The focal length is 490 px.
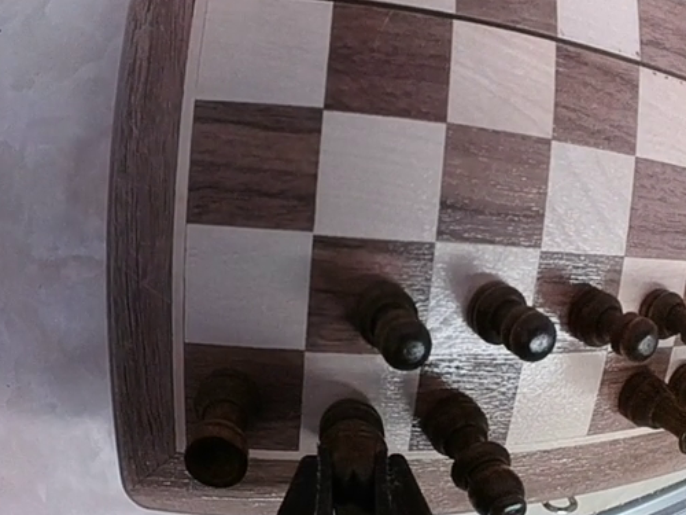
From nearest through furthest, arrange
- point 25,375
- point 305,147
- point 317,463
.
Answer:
1. point 317,463
2. point 305,147
3. point 25,375

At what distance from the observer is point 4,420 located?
0.454 feet

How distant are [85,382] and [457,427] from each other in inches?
4.54

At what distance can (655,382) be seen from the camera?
12.9cm

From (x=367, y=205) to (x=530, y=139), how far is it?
47 millimetres

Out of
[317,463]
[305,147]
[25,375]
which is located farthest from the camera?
[25,375]

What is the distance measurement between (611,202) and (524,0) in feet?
0.20

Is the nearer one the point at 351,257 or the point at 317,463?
the point at 317,463

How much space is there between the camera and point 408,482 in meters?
0.08

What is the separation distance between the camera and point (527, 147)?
118 mm

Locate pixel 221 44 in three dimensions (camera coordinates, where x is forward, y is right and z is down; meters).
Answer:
(0.106, -0.029, -0.050)

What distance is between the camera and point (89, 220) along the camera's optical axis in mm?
132

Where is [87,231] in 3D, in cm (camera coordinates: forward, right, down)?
(13.3, -7.7, -0.7)

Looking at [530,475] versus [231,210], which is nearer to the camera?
[231,210]

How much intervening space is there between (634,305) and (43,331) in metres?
0.19

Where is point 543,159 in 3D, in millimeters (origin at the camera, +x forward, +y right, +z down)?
(120, 53, -25)

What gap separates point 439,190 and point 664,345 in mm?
97

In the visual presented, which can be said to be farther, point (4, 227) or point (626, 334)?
point (4, 227)

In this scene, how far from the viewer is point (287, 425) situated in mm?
123

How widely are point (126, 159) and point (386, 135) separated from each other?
0.207 ft

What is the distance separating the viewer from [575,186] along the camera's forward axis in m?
0.12

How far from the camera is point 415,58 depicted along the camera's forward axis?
111mm

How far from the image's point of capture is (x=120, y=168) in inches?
4.23
